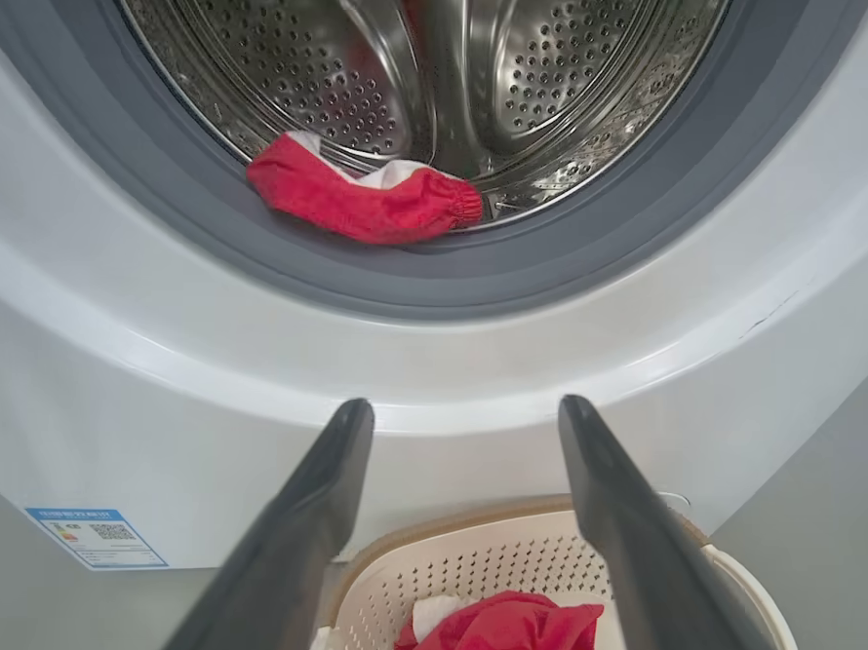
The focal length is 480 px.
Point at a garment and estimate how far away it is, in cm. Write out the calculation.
Position in the image: (367, 200)
Opposite edges: (250, 163), (471, 224)
Span in pixels = √((471 - 250)² + (224 - 163)²) = 229 px
Physical span ≈ 12.8 cm
Distance from the camera = focal length × physical span / span in pixels = 480 × 12.8 / 229 = 26.8 cm
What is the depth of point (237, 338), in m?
0.266
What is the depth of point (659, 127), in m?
0.249
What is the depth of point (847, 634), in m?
0.464
